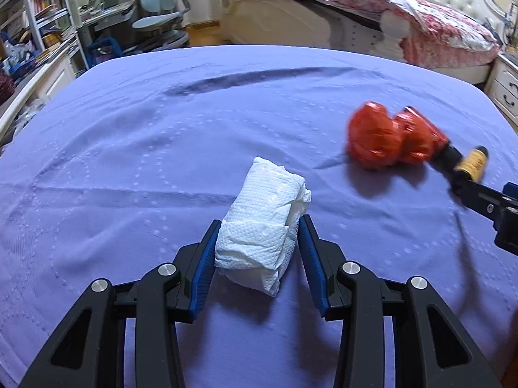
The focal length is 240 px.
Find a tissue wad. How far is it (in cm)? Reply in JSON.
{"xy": [263, 227], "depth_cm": 9.5}
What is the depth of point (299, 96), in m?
0.227
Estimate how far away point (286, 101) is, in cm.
22.1
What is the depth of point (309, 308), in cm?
10.3
